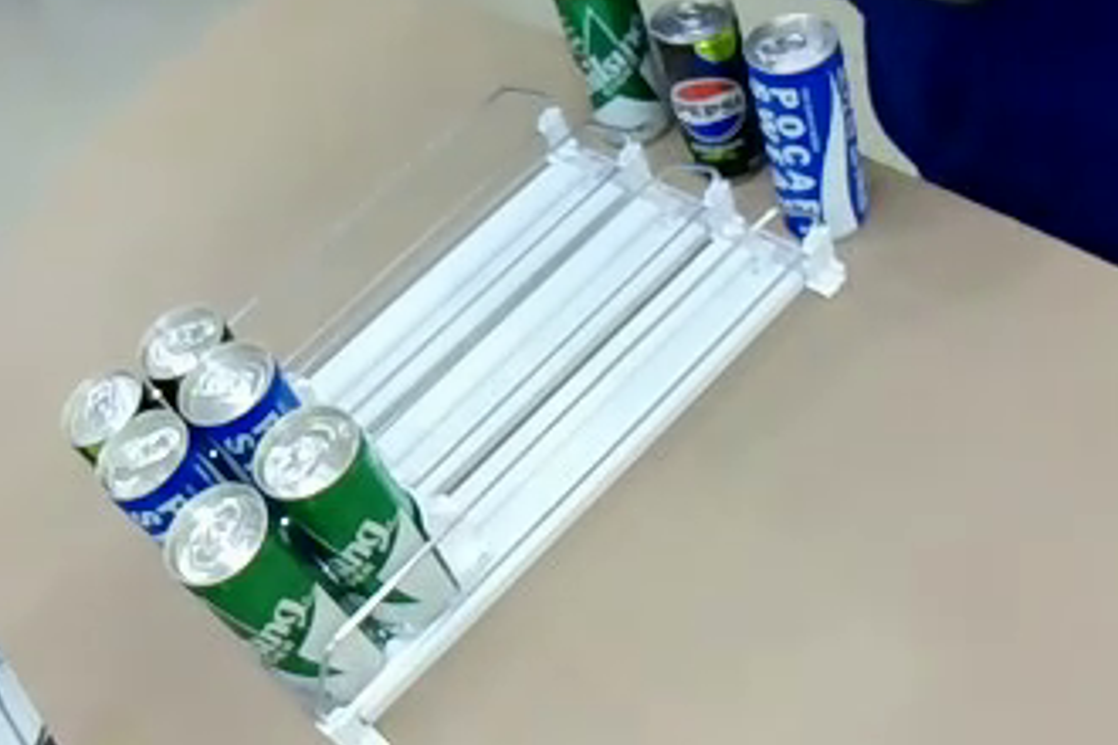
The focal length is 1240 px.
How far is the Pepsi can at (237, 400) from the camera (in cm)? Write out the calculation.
Actual size ≈ 5.1 cm
Endpoints: (207, 441), (270, 357)
Size in pixels = sqrt((270 - 207)^2 + (441 - 357)^2) = 105 px
Distance from the camera = focal length * actual size / size in pixels = 1240 * 5.1 / 105 = 60.2 cm
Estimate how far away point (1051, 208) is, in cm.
85.9
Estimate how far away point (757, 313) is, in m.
0.68
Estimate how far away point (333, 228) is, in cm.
85.6
